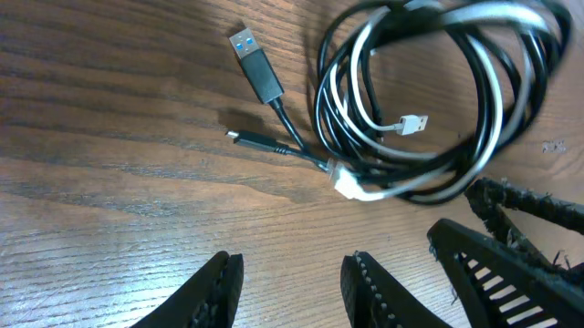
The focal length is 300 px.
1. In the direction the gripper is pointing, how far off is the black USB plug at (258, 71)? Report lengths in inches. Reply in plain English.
Looking down the gripper's axis, the fingertips are behind the black USB plug at (258, 71) by 4.0 in.
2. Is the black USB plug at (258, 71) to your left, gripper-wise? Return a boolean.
True
